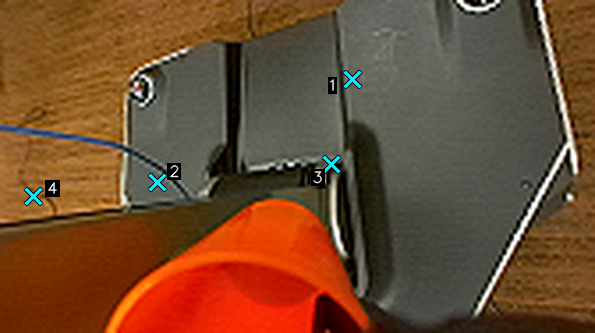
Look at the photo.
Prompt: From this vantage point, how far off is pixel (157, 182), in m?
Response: About 0.547 m.

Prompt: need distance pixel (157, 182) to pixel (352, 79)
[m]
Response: About 0.363 m.

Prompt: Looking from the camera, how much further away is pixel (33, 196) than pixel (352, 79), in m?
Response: About 0.705 m.

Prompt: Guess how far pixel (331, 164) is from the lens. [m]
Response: About 0.361 m.

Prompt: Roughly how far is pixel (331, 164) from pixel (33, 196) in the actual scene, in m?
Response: About 1.244 m.

